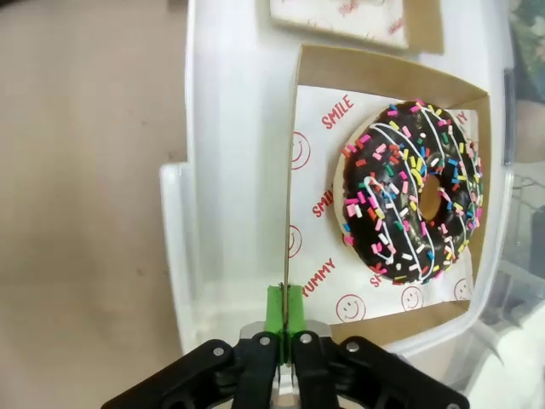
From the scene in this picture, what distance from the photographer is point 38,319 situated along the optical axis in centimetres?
18.7

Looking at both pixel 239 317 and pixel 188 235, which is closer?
pixel 188 235

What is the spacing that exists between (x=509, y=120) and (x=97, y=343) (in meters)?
0.419

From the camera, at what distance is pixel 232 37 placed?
17.0 cm

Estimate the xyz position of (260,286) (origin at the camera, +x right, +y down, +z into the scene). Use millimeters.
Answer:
(-9, 54, 216)

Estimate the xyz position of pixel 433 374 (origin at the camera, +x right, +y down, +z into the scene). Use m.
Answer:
(0.203, 0.207, 0.314)

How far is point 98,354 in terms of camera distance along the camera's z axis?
0.678 ft

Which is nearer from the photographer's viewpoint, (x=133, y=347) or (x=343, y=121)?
(x=343, y=121)

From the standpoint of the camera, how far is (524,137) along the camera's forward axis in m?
0.220

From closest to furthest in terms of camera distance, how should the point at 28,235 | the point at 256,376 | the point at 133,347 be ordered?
1. the point at 256,376
2. the point at 28,235
3. the point at 133,347

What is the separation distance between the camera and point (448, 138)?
15.4cm

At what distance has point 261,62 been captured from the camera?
17.9 cm

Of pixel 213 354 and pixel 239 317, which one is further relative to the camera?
pixel 239 317

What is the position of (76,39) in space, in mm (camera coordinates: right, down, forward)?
(-129, -112, 150)

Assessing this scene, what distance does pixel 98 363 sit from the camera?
0.209m

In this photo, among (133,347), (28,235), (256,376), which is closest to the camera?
(256,376)

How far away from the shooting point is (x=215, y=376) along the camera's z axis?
0.088 m

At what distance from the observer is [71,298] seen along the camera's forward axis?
191 millimetres

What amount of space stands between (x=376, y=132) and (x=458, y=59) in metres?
0.156

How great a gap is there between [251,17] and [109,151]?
4.91 inches

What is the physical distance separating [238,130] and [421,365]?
1.045 ft

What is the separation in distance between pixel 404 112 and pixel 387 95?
3.4 cm

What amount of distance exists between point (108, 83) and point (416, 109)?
0.185 m
